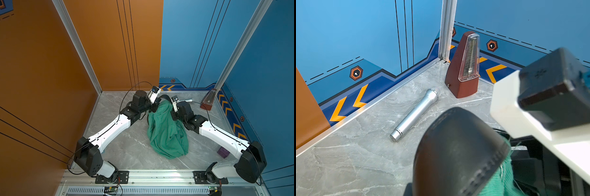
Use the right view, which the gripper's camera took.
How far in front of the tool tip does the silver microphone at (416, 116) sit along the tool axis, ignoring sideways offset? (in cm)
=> 36.2 centimetres
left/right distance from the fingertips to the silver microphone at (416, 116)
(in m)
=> 0.010 metres to the left
